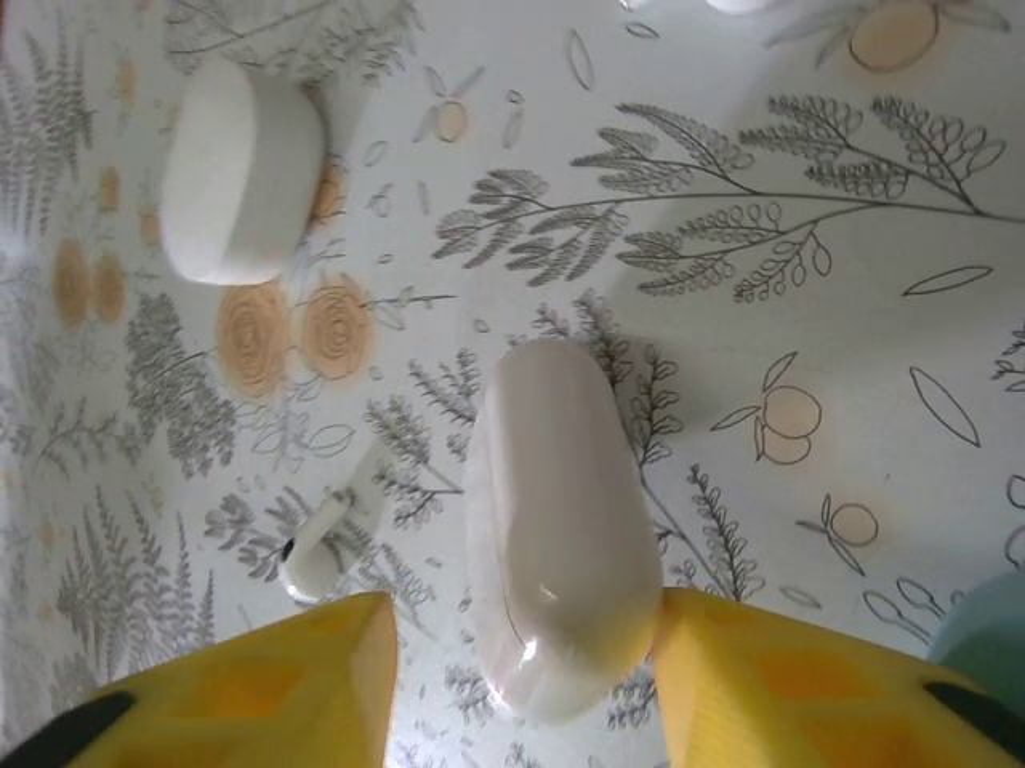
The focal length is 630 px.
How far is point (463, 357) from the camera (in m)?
0.147
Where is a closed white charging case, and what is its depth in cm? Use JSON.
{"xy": [561, 528], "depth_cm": 8.6}
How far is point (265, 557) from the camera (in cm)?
20.0
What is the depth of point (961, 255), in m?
0.091
